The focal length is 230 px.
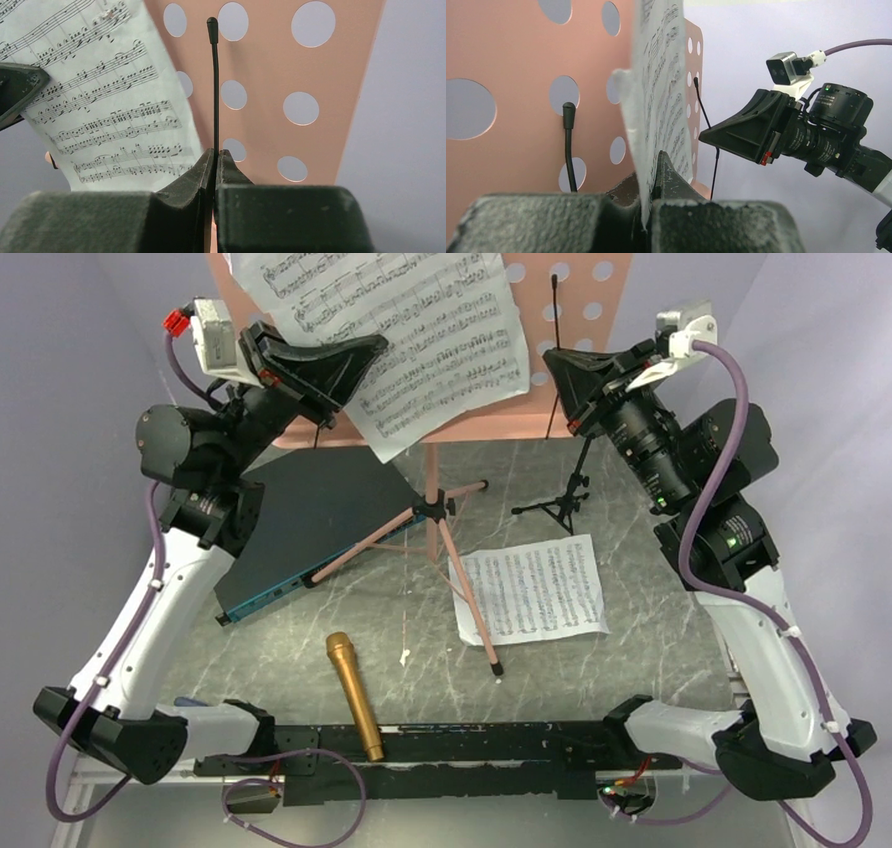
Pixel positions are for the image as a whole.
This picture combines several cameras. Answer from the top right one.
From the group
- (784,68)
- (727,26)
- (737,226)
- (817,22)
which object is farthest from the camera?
(727,26)

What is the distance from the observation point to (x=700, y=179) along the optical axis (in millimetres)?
860

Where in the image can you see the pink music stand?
[515,52]

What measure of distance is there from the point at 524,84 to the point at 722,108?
2.370 ft

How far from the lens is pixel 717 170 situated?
0.825 meters

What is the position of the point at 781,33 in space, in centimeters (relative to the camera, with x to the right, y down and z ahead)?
(33.4, -27.8, 66.7)

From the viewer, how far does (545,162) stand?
10.5cm

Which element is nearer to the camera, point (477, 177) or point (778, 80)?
point (477, 177)

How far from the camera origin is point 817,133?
32.2 centimetres

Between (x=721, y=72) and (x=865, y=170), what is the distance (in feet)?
1.635

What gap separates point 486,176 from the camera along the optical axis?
0.275ft

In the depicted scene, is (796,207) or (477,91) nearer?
(477,91)

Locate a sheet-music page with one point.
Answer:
(656,79)

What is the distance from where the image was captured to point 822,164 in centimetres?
33.6

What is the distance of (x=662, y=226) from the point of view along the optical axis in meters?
0.031

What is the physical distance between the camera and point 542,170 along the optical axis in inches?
4.11

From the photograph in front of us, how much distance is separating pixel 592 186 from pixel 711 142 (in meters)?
0.201

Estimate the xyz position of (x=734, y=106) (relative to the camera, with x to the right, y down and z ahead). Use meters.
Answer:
(0.219, -0.070, 0.754)

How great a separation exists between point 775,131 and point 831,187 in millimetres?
557
